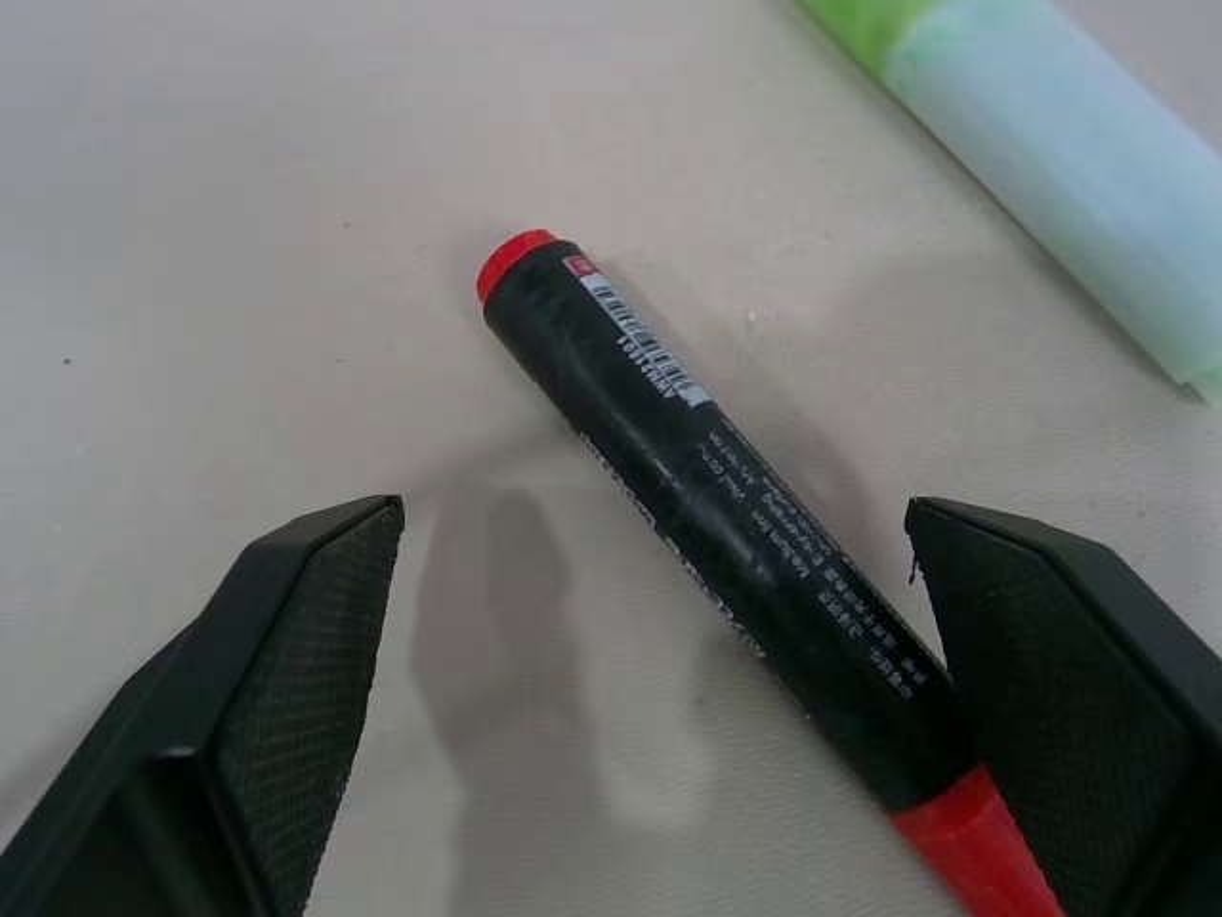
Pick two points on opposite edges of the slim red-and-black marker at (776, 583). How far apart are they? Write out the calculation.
Real span ≈ 1.7 cm
Endpoints: (731, 621), (831, 539)
Span in the image = √((831 − 731)² + (621 − 539)²) = 129 px
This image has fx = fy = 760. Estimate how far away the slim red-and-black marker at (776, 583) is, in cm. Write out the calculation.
Distance from the camera = focal length × real span ÷ span in the image = 760 × 1.7 ÷ 129 = 10.0 cm
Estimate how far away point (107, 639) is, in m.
0.110
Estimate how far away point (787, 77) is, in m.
0.139
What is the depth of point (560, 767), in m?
0.103
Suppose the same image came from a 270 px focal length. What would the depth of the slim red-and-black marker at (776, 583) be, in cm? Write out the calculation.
Distance from the camera = focal length × real span ÷ span in the image = 270 × 1.7 ÷ 129 = 3.6 cm
